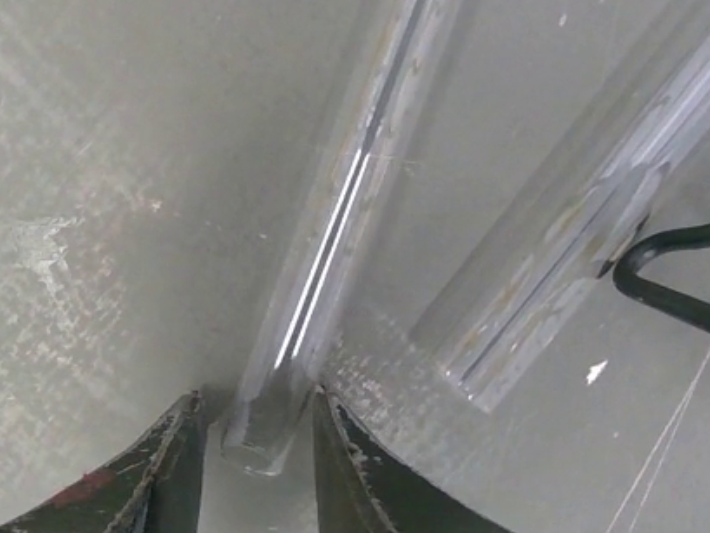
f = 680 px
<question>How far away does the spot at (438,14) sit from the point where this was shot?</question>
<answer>14 cm</answer>
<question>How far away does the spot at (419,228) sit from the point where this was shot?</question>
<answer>15 cm</answer>
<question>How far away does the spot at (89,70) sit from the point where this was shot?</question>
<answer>13 cm</answer>
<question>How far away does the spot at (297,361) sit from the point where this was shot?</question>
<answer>15 cm</answer>
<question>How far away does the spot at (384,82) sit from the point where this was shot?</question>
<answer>14 cm</answer>
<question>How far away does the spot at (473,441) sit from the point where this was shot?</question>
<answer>16 cm</answer>
